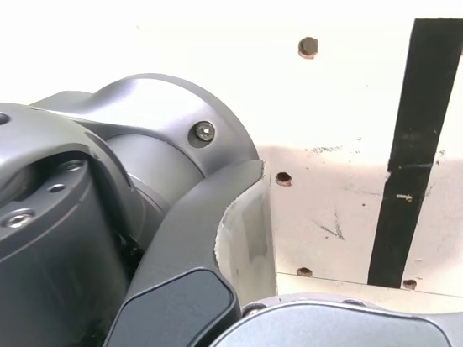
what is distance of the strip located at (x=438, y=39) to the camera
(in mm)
127 millimetres
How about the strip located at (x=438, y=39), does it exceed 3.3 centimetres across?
No
